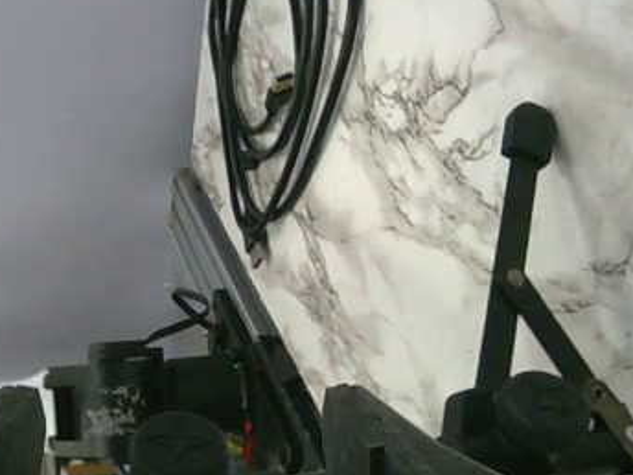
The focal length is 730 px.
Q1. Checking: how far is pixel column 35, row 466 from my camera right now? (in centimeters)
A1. Approximately 12.0 centimeters.

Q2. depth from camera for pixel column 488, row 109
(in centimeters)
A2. Approximately 29.1 centimeters.

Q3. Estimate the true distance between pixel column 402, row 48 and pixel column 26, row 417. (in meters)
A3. Approximately 0.273 meters.

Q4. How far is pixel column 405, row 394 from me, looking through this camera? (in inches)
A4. Approximately 13.9 inches.

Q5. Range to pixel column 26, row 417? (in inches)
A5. Approximately 4.5 inches.

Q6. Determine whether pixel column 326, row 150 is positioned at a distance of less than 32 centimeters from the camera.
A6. No.

